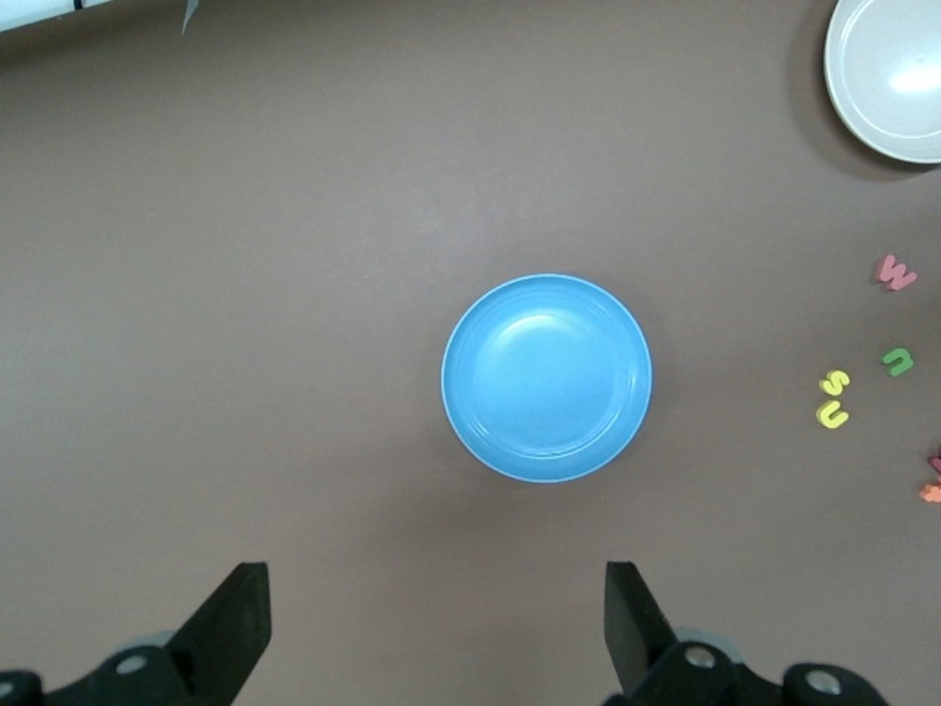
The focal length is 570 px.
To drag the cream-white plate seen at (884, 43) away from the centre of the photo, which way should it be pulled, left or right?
Right
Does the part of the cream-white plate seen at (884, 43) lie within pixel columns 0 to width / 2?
No
